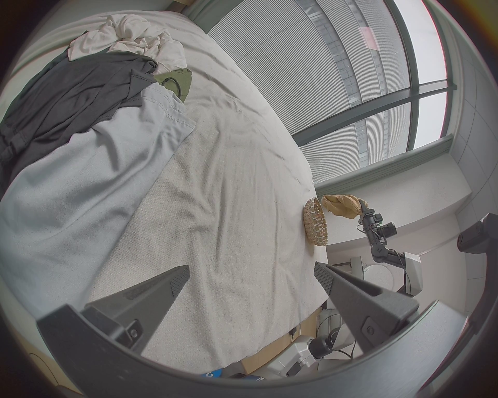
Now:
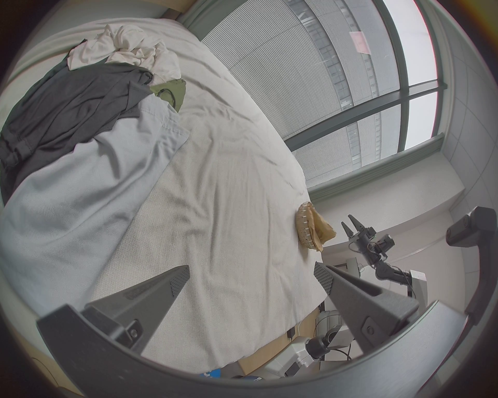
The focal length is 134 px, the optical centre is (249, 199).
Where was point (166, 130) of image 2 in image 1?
[170, 120]
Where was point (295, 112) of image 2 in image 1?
[302, 107]
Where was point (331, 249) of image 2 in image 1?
[336, 247]
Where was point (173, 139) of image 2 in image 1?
[178, 129]
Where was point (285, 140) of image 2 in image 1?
[293, 135]
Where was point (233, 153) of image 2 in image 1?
[240, 146]
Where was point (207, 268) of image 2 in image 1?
[213, 266]
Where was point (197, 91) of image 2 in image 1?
[203, 82]
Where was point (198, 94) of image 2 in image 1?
[204, 85]
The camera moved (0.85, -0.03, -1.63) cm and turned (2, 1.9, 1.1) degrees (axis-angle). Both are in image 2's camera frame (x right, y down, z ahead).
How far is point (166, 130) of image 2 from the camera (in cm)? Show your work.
Same point in image 1: (170, 120)
Lens distortion: too large to triangulate
Depth ≈ 22.7 cm
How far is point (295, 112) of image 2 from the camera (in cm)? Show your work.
Same point in image 1: (302, 107)
Lens distortion: too large to triangulate
Depth ≈ 118.9 cm
